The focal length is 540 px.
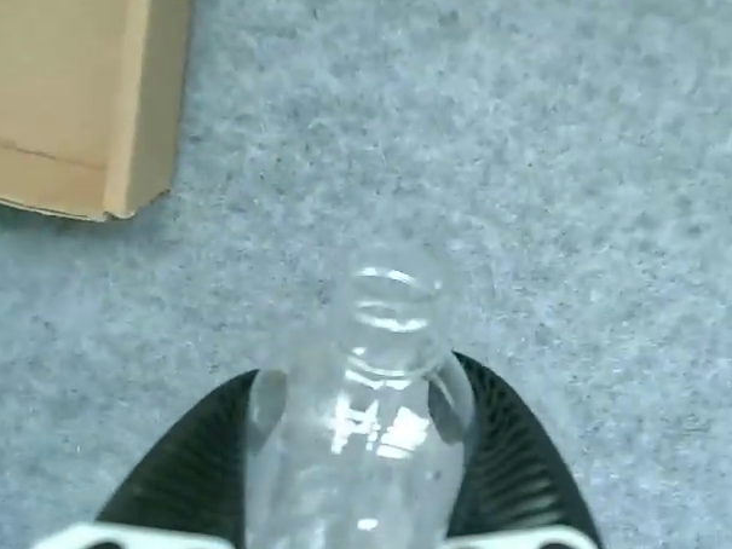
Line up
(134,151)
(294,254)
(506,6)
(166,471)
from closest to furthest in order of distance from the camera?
(166,471)
(134,151)
(506,6)
(294,254)

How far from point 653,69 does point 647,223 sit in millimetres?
49

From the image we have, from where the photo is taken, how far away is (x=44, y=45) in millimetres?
162

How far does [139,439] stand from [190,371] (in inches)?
1.43

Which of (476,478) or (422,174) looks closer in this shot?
(476,478)

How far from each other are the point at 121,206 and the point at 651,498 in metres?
0.223

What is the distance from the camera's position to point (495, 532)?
0.259ft

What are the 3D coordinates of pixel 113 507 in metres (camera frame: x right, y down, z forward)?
(-0.035, 0.033, 0.078)

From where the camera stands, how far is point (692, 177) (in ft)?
0.577

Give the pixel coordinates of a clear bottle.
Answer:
(366, 416)

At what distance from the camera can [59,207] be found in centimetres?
14.0

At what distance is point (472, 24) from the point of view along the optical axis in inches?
6.34

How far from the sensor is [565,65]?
16.5 cm

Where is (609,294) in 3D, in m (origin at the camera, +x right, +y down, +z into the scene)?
(0.085, 0.007, 0.190)

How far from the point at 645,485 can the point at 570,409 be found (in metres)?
0.050

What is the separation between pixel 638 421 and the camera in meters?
0.208

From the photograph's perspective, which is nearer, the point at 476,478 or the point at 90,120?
the point at 476,478

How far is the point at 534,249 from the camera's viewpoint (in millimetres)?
184
